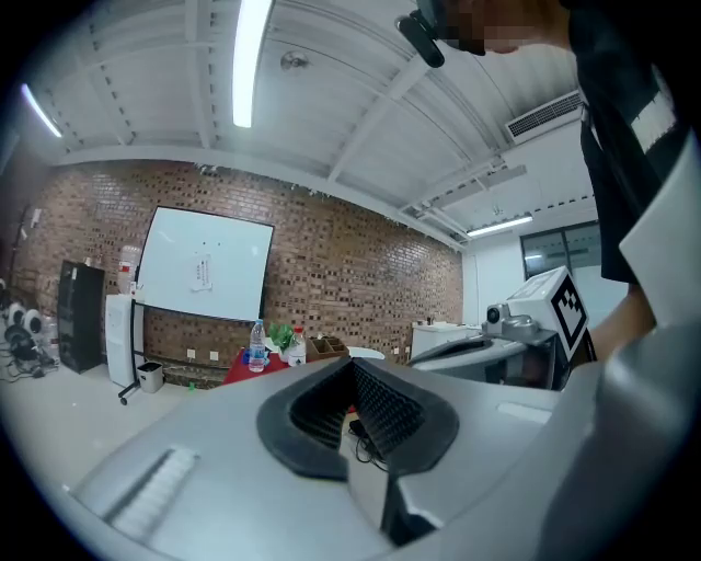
1. Checking: how far is the red-capped bottle at (295, 346) from my camera right now, in cm? A rough figure will do. Spell it out.
Fifty-six centimetres.
2. Find the depth of the spot at pixel (471, 230). Give it in cm. A rough figure will do. Spell it out.
Three hundred sixteen centimetres.
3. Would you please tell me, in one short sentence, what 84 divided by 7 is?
84 divided by 7 is 12.
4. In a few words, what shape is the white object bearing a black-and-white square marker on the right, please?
Roughly a cube
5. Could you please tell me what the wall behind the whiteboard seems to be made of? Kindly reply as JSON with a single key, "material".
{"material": "brick"}
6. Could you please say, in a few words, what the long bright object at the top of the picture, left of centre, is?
A ceiling light
